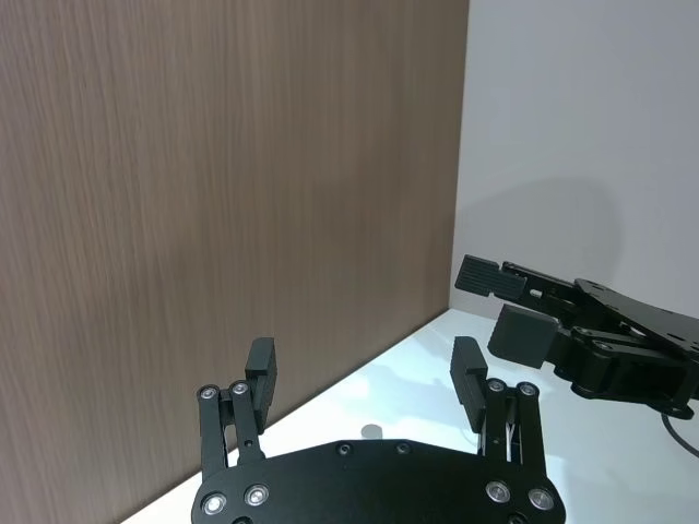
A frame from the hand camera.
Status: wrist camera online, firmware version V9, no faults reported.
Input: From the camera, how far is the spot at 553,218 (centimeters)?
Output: 65.9 centimetres
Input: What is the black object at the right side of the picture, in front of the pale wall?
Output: Another robot gripper
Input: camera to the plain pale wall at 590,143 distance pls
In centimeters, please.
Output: 60.1 centimetres
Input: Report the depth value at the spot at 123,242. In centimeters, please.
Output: 32.3 centimetres
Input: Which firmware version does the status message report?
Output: The status message reports firmware version V9.
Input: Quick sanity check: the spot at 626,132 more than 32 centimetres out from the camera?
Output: Yes
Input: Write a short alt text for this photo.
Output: Two black robot grippers reach over a white surface beside a brown panel and a pale wall.
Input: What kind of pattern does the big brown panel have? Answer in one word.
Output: Woodgrain
